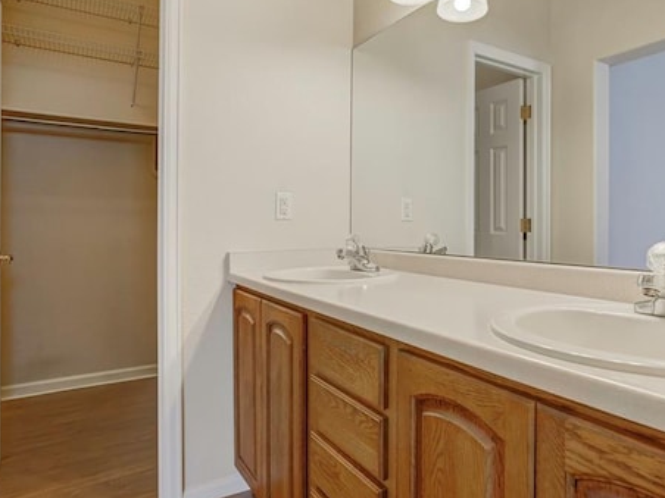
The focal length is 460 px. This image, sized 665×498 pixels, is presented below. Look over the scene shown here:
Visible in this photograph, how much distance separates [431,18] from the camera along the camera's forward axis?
169 cm

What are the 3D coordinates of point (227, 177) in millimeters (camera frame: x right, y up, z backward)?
(-411, 285, -1810)

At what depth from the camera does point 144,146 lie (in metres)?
3.18

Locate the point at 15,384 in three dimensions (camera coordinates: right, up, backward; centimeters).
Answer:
(-189, -81, -286)

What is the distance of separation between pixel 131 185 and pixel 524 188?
8.74ft

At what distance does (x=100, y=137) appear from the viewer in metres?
3.02

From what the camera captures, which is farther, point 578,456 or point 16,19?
point 16,19

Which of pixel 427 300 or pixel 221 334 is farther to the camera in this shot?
pixel 221 334

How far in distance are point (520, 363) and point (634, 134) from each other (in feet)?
2.66

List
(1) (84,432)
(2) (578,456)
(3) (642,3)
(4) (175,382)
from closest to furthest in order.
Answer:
(2) (578,456) < (3) (642,3) < (4) (175,382) < (1) (84,432)

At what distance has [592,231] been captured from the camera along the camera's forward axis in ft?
3.87

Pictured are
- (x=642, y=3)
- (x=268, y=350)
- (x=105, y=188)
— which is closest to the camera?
(x=642, y=3)

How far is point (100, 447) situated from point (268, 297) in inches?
54.8

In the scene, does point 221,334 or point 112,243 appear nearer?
point 221,334

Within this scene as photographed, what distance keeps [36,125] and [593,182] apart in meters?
3.04

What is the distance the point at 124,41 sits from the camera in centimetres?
283

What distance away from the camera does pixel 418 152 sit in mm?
1848

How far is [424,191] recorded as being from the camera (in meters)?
1.81

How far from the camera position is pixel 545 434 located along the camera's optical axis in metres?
0.60

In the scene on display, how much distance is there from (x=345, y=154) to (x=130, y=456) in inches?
66.1

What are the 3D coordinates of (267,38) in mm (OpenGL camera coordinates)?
(-268, 872, -1882)

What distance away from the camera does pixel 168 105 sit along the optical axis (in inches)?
66.7

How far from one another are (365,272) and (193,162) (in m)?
0.77
